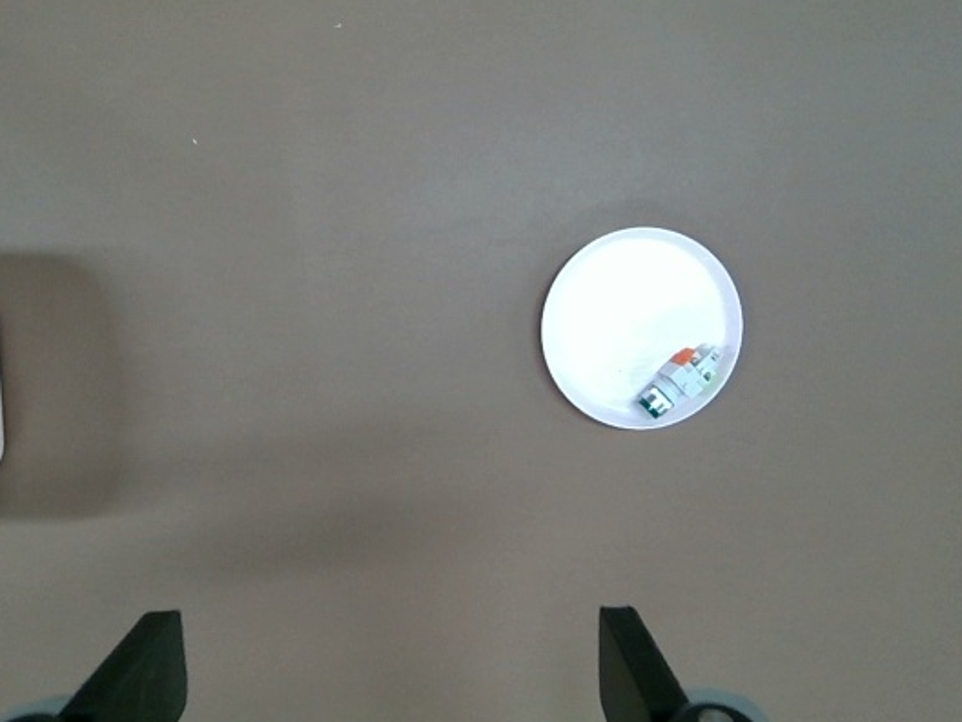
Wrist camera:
Looking at the picture, what's the actual width of the white plate at x=642, y=294?
Options: 0.09 m | 0.04 m | 0.18 m
0.18 m

